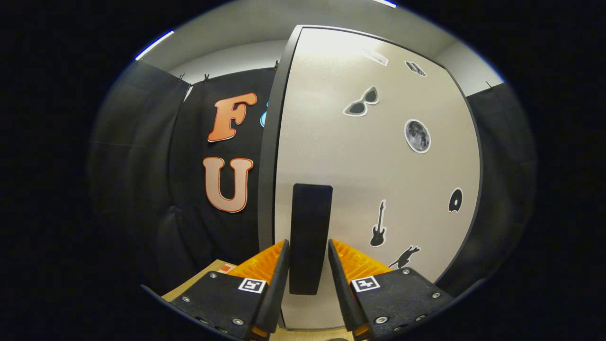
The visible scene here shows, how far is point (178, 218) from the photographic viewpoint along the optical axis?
0.69 m

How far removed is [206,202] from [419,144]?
2.998 feet

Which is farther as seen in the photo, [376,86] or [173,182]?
[173,182]

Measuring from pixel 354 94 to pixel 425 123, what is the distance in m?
0.10

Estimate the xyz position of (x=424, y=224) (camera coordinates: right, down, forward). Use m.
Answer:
(0.146, 0.069, 0.144)

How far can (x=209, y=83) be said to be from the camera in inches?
27.14

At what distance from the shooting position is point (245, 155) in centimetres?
67.6

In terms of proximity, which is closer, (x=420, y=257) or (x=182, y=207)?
(x=420, y=257)

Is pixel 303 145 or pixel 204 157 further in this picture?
pixel 204 157

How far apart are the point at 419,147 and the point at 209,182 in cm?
86.4

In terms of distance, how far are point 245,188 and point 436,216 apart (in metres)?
0.71

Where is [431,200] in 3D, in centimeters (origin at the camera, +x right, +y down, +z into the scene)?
(15.1, 3.3, 14.3)

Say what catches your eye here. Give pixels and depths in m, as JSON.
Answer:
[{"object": "pale shoe cabinet door", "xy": [379, 170], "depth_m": 0.146}]

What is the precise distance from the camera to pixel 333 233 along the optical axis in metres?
0.15

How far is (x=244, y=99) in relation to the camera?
67.3cm

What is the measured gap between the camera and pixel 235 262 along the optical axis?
0.71m

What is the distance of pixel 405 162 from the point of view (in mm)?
144

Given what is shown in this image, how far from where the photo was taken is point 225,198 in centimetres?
69.8
